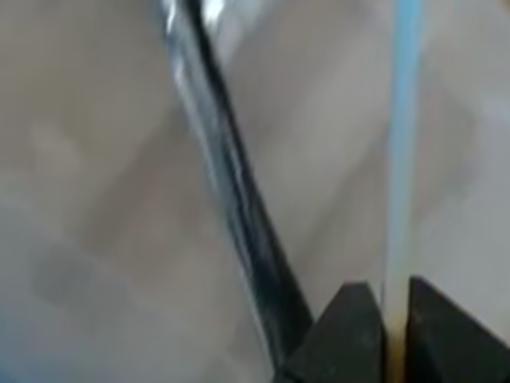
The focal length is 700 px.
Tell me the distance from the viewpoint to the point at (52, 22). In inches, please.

Roughly 7.8 inches.

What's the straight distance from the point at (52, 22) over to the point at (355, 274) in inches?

Roughly 4.9 inches.

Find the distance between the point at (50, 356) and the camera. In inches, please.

Roughly 8.7 inches.

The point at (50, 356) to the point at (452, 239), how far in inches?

Roughly 5.5 inches.

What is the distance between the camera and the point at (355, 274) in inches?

Roughly 9.3 inches.

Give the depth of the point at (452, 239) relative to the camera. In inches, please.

Roughly 9.5 inches.

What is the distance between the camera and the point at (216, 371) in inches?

Roughly 9.2 inches.

